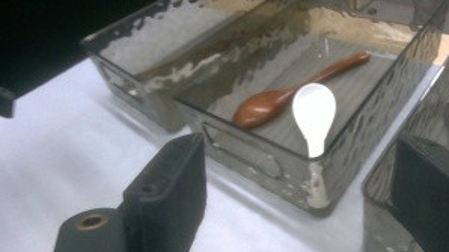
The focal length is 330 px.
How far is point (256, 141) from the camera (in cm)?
23.2
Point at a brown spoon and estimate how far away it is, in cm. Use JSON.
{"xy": [264, 106], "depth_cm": 34.6}
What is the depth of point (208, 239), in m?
0.270
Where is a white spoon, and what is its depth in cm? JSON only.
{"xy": [315, 101], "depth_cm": 33.0}
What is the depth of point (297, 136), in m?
0.329
